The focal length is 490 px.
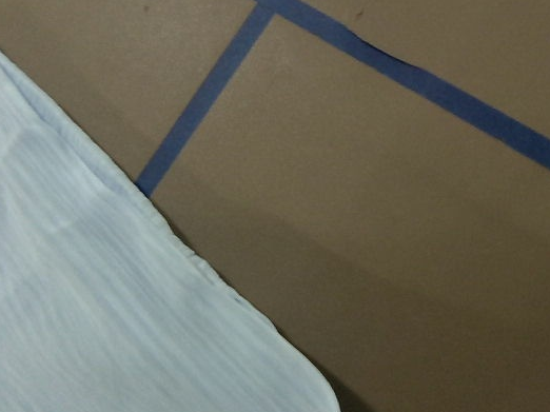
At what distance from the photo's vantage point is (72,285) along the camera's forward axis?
0.211 m

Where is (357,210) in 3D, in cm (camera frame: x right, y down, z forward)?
(3.3, 0.2, 19.0)

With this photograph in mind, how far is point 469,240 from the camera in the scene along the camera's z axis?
0.178 meters

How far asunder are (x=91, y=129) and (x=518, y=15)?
189 millimetres

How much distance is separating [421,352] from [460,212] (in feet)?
0.176

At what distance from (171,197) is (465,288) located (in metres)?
0.125

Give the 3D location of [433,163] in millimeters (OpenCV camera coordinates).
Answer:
(61, -16, 185)

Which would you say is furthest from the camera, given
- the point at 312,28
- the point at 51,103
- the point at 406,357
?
the point at 51,103

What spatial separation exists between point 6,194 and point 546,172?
225 mm

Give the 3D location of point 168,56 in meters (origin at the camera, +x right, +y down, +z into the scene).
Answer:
(-0.049, -0.068, 0.224)

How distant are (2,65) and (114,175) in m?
0.083

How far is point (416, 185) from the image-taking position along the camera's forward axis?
0.609ft

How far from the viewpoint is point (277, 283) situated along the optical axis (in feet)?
0.639

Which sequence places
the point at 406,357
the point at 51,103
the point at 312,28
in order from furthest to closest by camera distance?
the point at 51,103, the point at 312,28, the point at 406,357

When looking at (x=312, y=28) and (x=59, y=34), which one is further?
(x=59, y=34)

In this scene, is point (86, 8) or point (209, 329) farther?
point (86, 8)

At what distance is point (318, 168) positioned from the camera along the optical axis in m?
0.197

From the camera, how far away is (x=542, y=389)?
165 millimetres

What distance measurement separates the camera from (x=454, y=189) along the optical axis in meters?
0.182

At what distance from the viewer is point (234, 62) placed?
214mm

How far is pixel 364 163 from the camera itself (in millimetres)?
192

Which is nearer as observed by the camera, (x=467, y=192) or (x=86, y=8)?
(x=467, y=192)

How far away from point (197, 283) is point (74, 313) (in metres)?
0.057
